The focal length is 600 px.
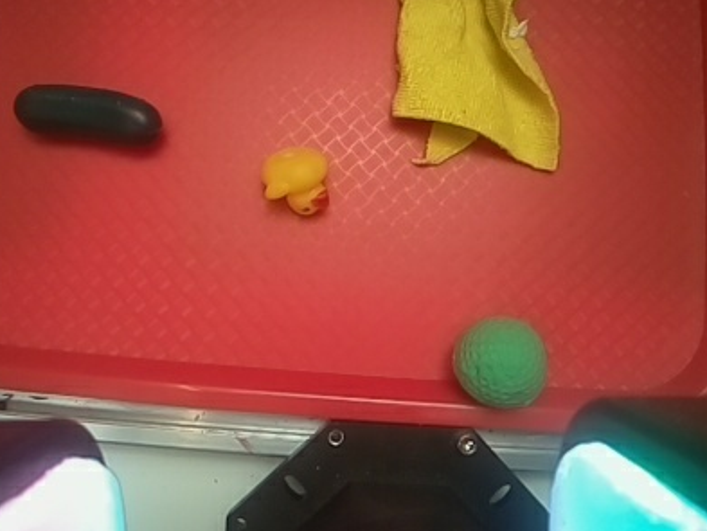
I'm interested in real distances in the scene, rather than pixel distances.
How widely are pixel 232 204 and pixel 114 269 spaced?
0.225ft

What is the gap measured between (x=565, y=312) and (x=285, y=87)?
0.594 ft

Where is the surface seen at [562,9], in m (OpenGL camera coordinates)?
(0.111, 0.135, -0.309)

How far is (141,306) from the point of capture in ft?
0.96

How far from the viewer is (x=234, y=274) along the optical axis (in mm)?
294

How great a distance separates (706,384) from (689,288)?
1.88 inches

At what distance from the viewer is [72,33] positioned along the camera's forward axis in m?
0.29

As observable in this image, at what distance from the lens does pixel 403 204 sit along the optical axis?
299mm

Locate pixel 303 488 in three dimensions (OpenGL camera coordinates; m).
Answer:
(-0.022, -0.099, -0.265)

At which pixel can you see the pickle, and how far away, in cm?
(89, 116), 27.5 cm

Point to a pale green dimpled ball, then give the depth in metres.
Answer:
(501,362), 0.271 metres

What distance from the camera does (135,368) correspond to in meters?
0.29

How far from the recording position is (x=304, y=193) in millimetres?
286

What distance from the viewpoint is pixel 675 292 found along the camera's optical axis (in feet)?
1.00

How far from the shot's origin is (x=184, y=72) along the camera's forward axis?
29.6 centimetres

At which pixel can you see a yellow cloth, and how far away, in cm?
(470, 29), 30.2 cm

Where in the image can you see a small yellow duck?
(295, 179)

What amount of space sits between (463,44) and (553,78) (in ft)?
0.17
